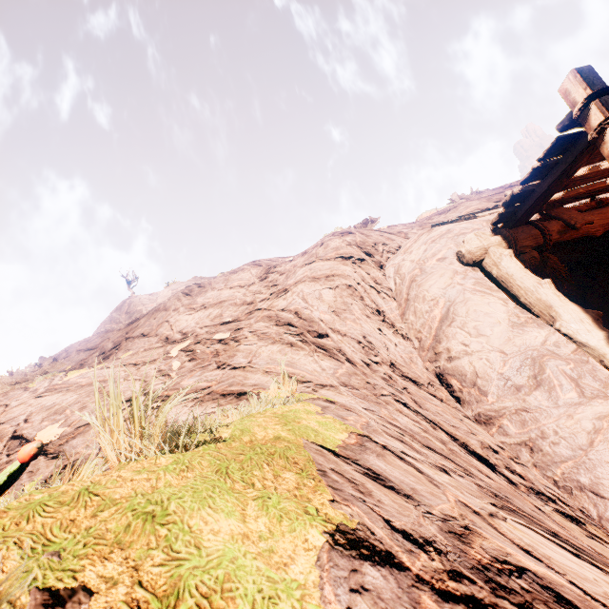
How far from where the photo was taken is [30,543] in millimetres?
655

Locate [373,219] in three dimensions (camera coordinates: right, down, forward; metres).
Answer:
(2.44, -3.01, 10.76)

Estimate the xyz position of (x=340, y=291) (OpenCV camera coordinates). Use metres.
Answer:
(0.67, -0.24, 5.72)

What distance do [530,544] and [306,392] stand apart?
183 cm

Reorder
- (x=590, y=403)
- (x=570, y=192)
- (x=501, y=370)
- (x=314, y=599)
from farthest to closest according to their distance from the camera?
(x=570, y=192) > (x=501, y=370) > (x=590, y=403) > (x=314, y=599)

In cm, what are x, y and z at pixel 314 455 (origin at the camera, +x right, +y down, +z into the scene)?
(4, 60, 122)

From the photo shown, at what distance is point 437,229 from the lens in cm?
600

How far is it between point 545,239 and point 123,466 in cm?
603

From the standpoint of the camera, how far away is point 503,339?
12.2 ft

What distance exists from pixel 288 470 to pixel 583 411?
328cm

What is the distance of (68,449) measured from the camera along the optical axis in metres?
2.84

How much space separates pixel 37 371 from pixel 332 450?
23.3 feet

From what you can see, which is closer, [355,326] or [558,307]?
[558,307]

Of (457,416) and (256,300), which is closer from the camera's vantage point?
(457,416)

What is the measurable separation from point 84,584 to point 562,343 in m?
4.50

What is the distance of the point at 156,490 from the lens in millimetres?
849

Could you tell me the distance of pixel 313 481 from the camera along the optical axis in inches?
40.8

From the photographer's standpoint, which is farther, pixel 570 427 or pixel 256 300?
pixel 256 300

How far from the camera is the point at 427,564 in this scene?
803 mm

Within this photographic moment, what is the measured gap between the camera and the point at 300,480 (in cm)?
104

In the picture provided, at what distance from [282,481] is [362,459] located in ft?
1.53

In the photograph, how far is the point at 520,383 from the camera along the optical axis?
3.30 meters

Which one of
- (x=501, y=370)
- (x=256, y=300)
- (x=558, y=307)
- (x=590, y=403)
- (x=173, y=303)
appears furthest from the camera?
(x=173, y=303)
